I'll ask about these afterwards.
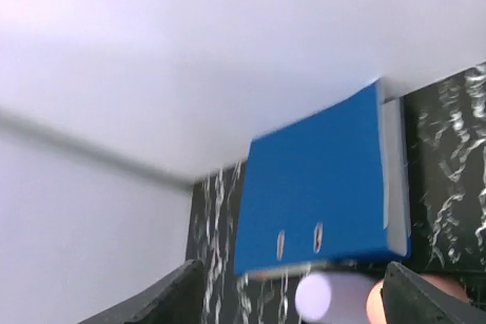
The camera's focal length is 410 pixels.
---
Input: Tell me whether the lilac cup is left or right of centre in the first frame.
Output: Right
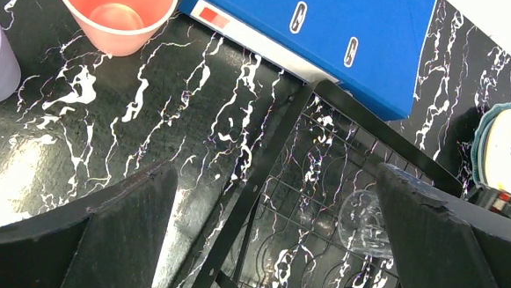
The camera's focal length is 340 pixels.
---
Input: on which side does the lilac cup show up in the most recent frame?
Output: Left
